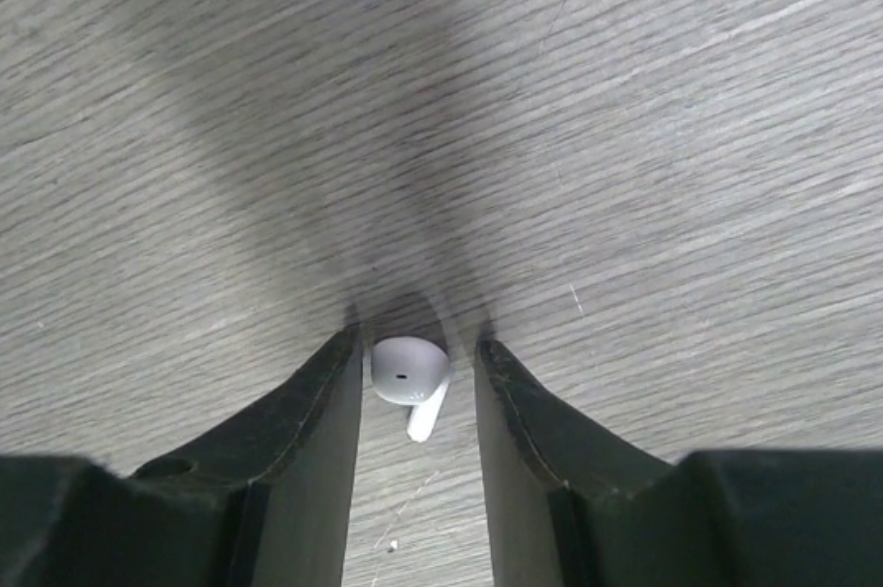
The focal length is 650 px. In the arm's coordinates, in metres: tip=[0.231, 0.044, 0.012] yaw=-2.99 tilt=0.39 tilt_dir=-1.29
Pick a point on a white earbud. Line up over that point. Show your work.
White earbud: pixel (409, 366)
Where the gripper would land: (415, 353)
Offset right in the image ≈ -0.001 m
Offset up in the image ≈ 0.000 m
Image right, in the arm's axes = (cos(yaw), sin(yaw)) = (cos(-2.99), sin(-2.99)) = (-0.989, -0.151)
Image up, in the arm's axes = (-sin(yaw), cos(yaw)) = (0.151, -0.989)
Move = offset right · image right + offset up · image up = -0.001 · (-0.989, -0.151) + 0.000 · (0.151, -0.989) = (0.001, 0.000) m
Goal = tip + move = (0.231, 0.044) + (0.001, 0.000) = (0.232, 0.044) m
Length of the move = √(0.001² + 0.000²) = 0.001 m
Already lined up (within 0.02 m)? 0.001 < 0.02, so yes
